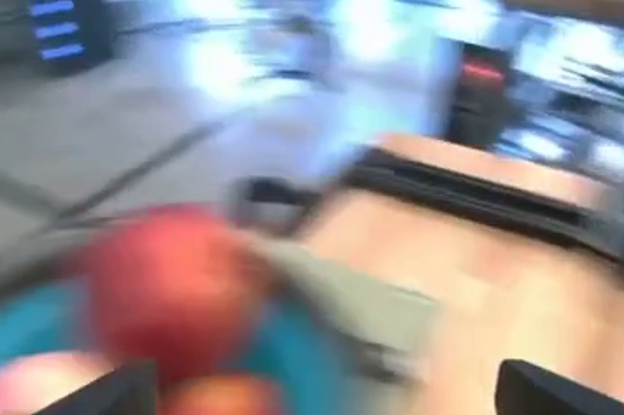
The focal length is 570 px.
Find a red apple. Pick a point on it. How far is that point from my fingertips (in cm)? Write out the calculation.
Where the fingertips would meet: pixel (338, 384), depth: about 11.0 cm
Red apple: pixel (174, 274), depth: about 22.0 cm
Forward = object depth - fingertip depth = 22.0 - 11.0 = 11.0 cm
Right of the fingertips: about -5.3 cm
Down from the fingertips: about -2.4 cm
Total distance = sqrt(forward^2 + right^2 + down^2) = sqrt(11.0^2 + (-5.3)^2 + (-2.4)^2) = 12.4 cm
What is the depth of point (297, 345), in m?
0.266
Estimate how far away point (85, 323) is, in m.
0.242
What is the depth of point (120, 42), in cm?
360.7
